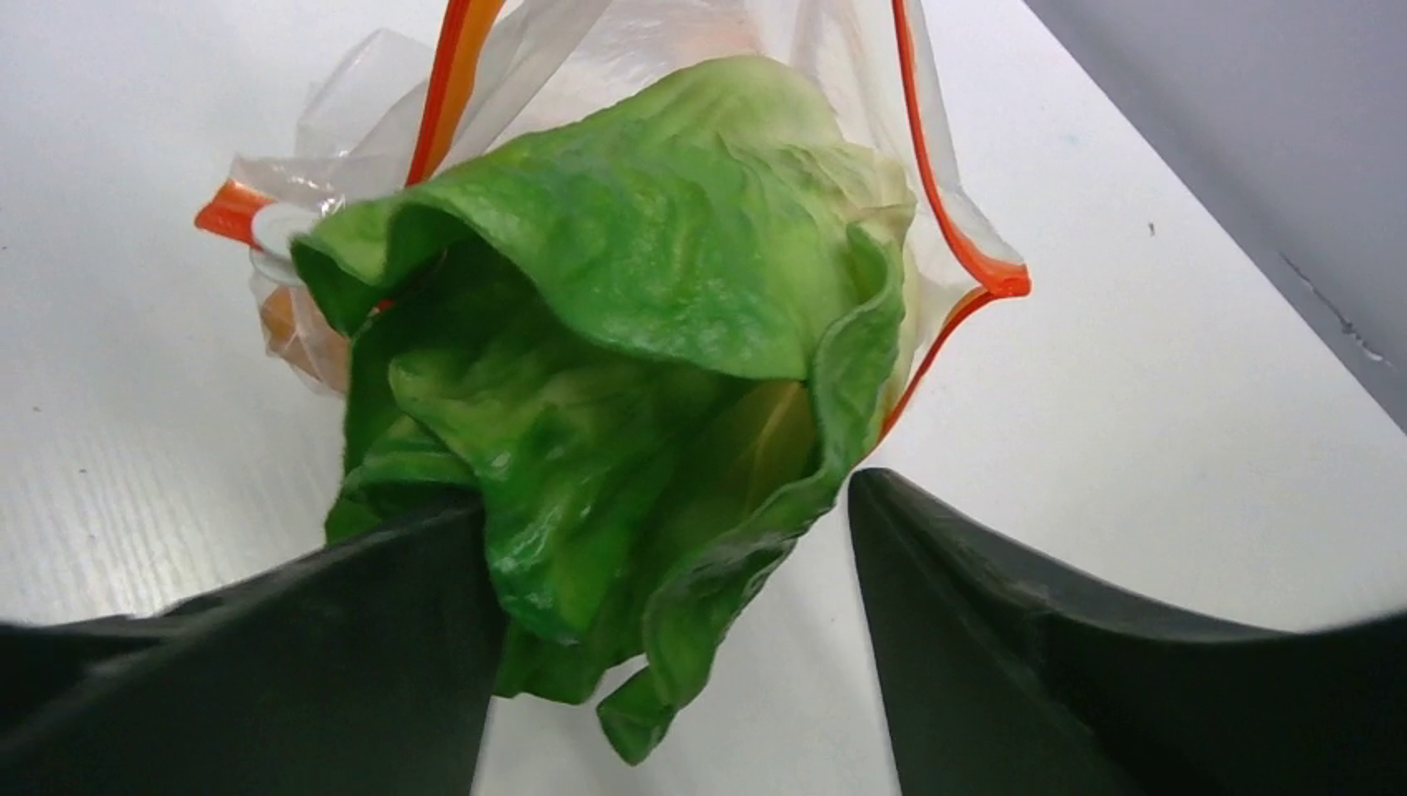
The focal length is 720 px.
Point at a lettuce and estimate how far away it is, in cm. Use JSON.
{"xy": [696, 402], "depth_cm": 11.2}
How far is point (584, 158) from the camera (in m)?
0.105
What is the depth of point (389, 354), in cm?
11.3
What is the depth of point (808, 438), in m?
0.110
